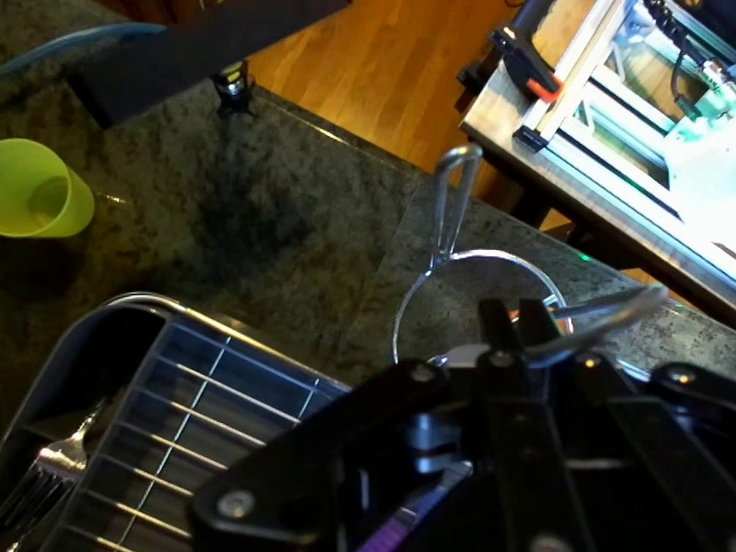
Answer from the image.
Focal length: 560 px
At what distance from the camera does point (238, 471) appear (cm)? 9.3 cm.
Point (340, 86): how much farther than point (498, 125) (cm)? 83.5 cm.
Compute the depth of point (692, 228) in camera coordinates. Give it in cm. 64.9 cm.
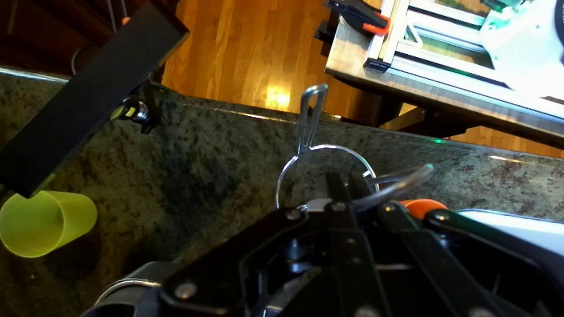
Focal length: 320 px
At what distance from the camera does point (60, 248) appear (cm)? 44.6 cm.
Point (390, 134): how much farther than point (442, 259) (cm)? 36.3 cm.
Compute the depth of point (252, 198) in camera coordinates. Give it in cm. 44.8 cm.
